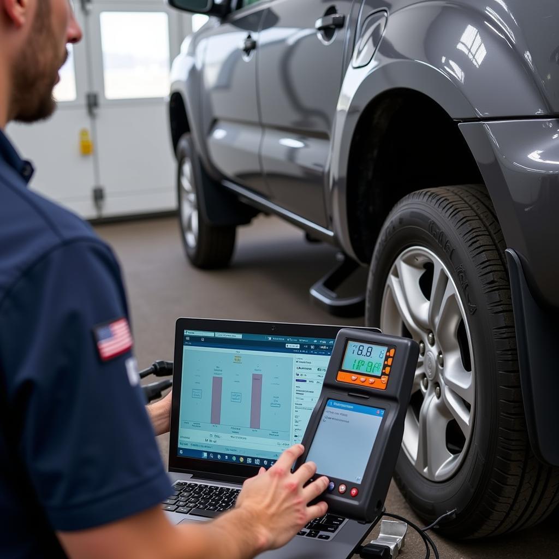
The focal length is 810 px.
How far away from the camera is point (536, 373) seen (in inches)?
61.9

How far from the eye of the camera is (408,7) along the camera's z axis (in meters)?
1.92

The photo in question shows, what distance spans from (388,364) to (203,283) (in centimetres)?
308

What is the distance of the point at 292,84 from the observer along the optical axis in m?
2.69

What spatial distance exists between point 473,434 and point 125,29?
5.24 meters

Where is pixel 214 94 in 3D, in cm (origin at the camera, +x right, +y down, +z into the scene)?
(-29, -83, 361)

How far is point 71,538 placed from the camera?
2.63 ft

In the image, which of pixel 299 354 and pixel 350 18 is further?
pixel 350 18

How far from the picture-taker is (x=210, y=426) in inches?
65.7

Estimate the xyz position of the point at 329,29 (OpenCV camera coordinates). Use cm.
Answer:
(15, -74, 239)

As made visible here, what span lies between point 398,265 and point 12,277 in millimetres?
1406

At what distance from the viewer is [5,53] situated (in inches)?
33.3

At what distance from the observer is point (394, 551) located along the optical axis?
71.7 inches

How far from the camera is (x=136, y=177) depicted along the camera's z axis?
643 cm

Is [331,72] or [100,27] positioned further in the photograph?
[100,27]

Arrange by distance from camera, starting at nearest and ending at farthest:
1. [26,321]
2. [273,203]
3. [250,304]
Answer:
[26,321] < [273,203] < [250,304]

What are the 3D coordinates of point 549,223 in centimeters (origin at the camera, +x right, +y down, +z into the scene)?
(50, -10, 149)

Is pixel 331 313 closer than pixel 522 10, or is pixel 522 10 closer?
pixel 522 10

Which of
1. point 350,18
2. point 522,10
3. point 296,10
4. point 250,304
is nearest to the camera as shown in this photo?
point 522,10

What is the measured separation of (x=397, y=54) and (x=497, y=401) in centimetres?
85

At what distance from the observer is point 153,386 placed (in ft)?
6.75

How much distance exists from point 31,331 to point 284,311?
3.08 meters

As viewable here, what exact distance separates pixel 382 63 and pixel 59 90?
4641mm
